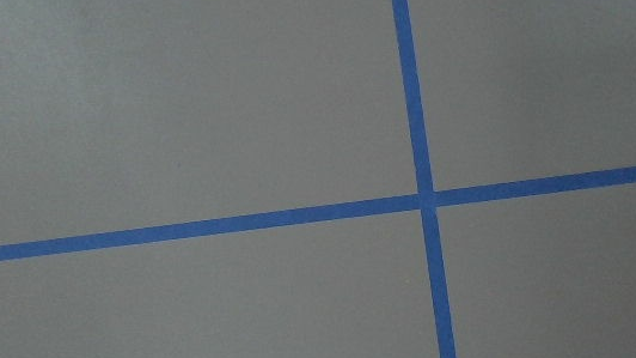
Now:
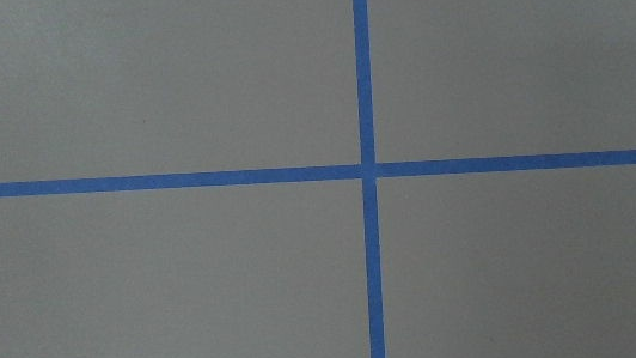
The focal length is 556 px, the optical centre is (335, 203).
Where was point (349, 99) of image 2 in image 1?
[399, 124]
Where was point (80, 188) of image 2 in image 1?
[115, 242]
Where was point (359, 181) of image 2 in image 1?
[417, 212]
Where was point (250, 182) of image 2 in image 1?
[298, 222]
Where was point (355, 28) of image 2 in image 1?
[400, 46]
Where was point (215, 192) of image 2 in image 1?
[261, 235]
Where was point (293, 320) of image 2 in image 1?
out of view
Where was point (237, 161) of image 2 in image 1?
[282, 200]
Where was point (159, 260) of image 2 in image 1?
[205, 314]
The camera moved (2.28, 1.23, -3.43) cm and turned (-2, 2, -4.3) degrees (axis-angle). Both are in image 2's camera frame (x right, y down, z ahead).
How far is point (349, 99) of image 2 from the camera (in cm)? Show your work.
Same point in image 1: (399, 124)
Lens distortion: small
Corrected for the turn = (399, 124) rotated by (2, -2, 4.3) degrees = (386, 109)
Parallax in x = 386 - 349 = 37 px
Pixels from centre = 386 - 335 = 51 px
Depth = (focal length * move right - pixels from centre * move ahead) / parallax = (556 * 2.28 - 51 * (-3.43)) / 37 = (1267.68 - (-174.93)) / 37 = 1442.61 / 37 = 39.0 cm
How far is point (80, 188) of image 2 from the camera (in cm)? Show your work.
Same point in image 1: (115, 242)
Lens distortion: small
Corrected for the turn = (115, 242) rotated by (2, -2, 4.3) degrees = (91, 205)
Parallax in y = 205 - 188 = 17 px
Pixels from centre = 205 - 203 = 2 px
Depth = (focal length * move down - pixels from centre * move ahead) / parallax = (556 * 1.23 - 2 * (-3.43)) / 17 = (683.88 - (-6.86)) / 17 = 690.74 / 17 = 40.6 cm
